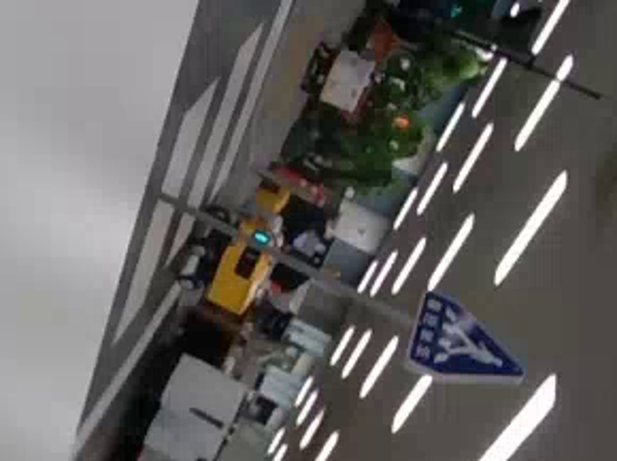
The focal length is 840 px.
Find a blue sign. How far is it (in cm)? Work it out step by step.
Pixel: (458, 340)
Edge pixels: (415, 327), (518, 361)
Apparent span = sqrt((518 - 415)^2 + (361 - 327)^2) = 108 px
Actual span ≈ 48.0 cm
Distance from the camera = focal length * actual span / apparent span = 840 * 48.0 / 108 = 373.3 cm
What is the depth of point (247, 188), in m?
9.337
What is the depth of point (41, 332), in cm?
67.4
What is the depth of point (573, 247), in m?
5.988
